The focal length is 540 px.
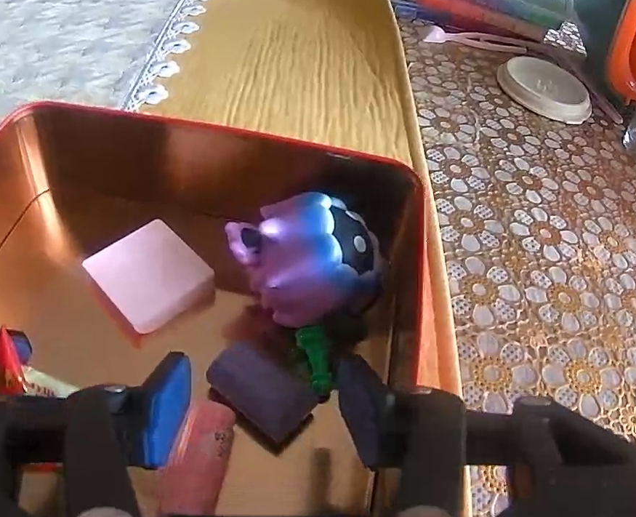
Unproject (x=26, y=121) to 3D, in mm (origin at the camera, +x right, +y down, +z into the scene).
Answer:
(-127, -60, 208)

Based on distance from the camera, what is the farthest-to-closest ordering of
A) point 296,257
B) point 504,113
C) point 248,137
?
1. point 504,113
2. point 248,137
3. point 296,257

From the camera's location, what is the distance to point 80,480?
62 mm

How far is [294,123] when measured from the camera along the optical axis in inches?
12.71

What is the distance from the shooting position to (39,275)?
0.221 m

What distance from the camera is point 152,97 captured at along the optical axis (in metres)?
0.326

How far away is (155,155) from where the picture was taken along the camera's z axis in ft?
0.738

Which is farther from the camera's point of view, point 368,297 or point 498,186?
point 498,186

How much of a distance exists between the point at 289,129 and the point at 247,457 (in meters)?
0.201

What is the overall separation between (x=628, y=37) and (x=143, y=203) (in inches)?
14.34

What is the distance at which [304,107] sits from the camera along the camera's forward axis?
1.099 ft

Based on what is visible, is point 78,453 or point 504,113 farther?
point 504,113

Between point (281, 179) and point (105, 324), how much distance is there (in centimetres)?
9.5

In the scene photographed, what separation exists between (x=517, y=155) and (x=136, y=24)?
31.2cm

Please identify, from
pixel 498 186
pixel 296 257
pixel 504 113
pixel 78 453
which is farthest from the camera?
pixel 504 113

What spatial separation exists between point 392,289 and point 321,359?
38 mm

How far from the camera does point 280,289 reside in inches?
7.26

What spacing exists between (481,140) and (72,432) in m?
0.320

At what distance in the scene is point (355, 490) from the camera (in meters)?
0.178

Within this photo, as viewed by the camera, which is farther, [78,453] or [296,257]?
[296,257]

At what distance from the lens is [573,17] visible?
417mm

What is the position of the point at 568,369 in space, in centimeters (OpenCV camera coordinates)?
(11.7, 5.2, 22.8)

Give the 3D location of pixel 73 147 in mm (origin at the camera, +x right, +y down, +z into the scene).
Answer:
(-111, -51, 225)
